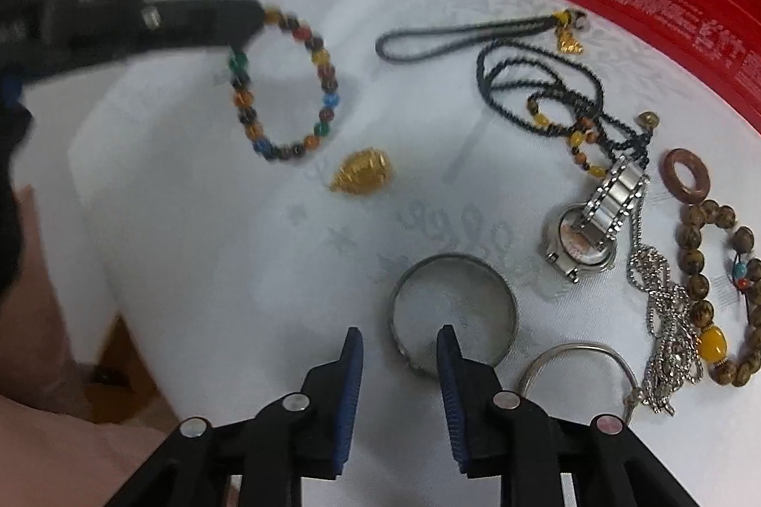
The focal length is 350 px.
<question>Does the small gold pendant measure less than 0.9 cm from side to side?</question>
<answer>No</answer>
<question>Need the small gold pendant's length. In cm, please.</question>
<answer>2.9 cm</answer>
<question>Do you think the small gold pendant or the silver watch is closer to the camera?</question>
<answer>The silver watch</answer>
